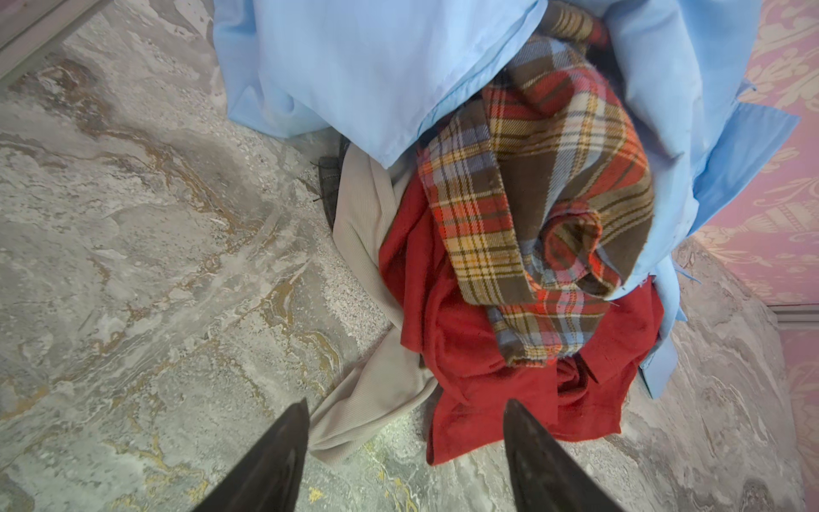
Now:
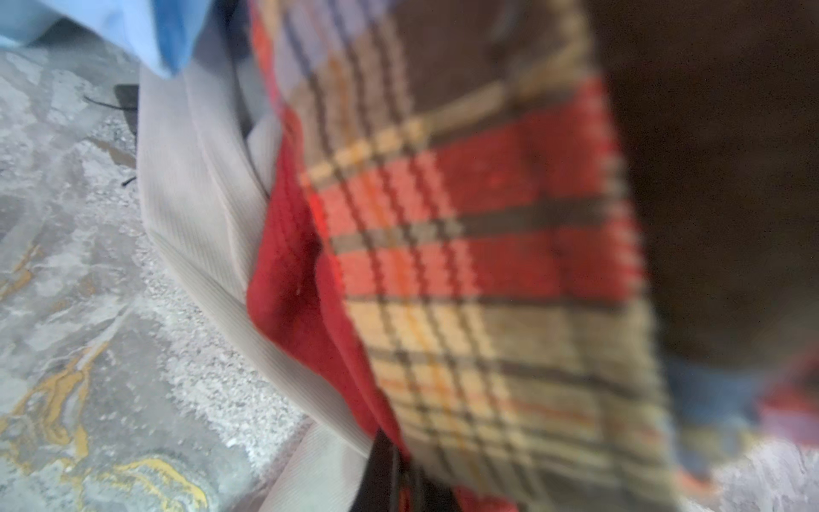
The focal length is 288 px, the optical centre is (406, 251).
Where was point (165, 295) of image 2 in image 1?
[325, 256]
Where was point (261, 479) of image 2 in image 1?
[362, 356]
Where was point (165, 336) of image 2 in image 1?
[324, 275]
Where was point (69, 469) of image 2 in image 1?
[284, 329]
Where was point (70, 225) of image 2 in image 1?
[289, 217]
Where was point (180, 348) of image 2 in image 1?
[330, 282]
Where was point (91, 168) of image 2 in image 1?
[298, 191]
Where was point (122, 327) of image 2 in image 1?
[307, 268]
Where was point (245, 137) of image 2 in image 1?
[393, 187]
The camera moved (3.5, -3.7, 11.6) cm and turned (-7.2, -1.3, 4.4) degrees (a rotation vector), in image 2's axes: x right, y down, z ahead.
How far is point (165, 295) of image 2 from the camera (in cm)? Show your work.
In image 1: (325, 256)
Lens distortion: small
With the camera's turn undone = (325, 256) rotated by (7.2, 1.3, -4.4) degrees = (331, 226)
Parallax in x = 331 - 165 = 166 px
Pixels from centre = 331 - 406 = -75 px
Depth = (focal length * move right - pixels from centre * move ahead) / parallax = (288 * 3.5 - (-75) * 11.6) / 166 = (1008 - (-870)) / 166 = 1878 / 166 = 11.3 cm
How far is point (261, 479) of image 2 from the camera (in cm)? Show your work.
In image 1: (362, 356)
Lens distortion: small, but non-square pixels can throw off triangulation
Estimated depth ~ 11.7 cm
